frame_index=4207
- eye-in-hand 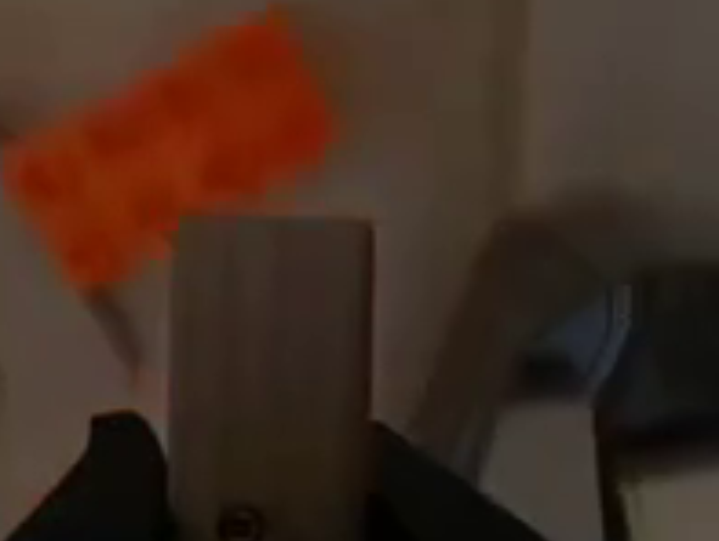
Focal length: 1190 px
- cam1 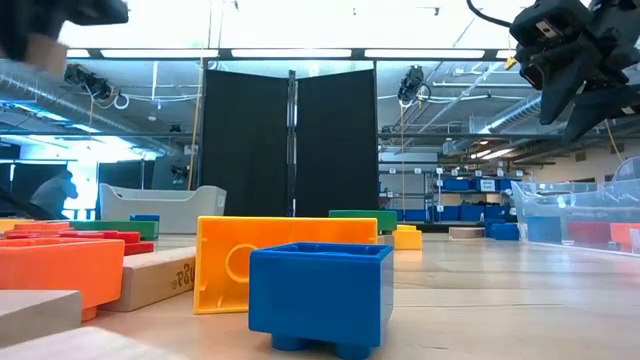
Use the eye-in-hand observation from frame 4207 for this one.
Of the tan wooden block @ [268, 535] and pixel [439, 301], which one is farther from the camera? pixel [439, 301]
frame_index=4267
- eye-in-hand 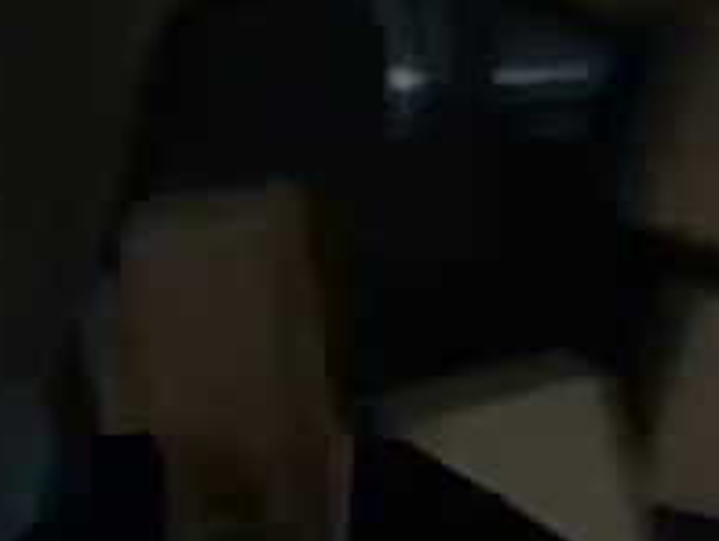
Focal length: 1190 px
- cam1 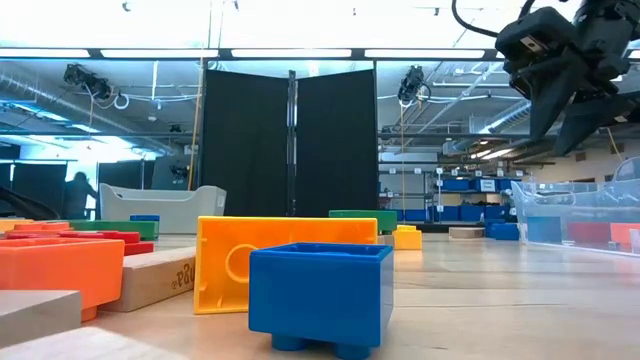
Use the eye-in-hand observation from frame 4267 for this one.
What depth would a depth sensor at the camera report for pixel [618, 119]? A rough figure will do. 148 mm
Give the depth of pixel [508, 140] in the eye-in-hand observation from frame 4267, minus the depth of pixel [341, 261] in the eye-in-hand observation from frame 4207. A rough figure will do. 55 mm
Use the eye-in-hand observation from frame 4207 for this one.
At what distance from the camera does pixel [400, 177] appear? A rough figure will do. 256 mm
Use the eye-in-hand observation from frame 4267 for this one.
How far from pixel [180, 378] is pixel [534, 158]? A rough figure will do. 69 mm
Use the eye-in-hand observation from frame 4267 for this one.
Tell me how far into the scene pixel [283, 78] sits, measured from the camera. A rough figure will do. 143 mm
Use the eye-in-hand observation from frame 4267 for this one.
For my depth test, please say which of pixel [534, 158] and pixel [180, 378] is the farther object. pixel [534, 158]
